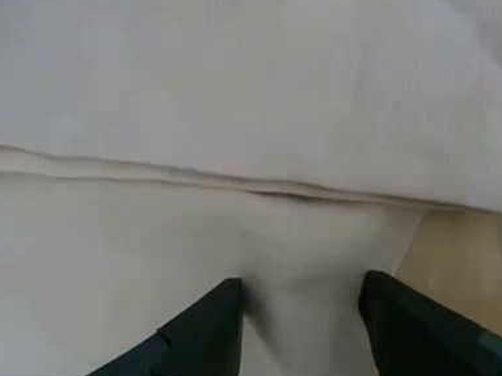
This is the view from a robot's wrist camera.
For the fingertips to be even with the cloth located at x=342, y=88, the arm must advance 2 centimeters.
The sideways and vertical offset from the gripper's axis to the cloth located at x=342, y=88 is 1 centimeter to the right and 5 centimeters up.
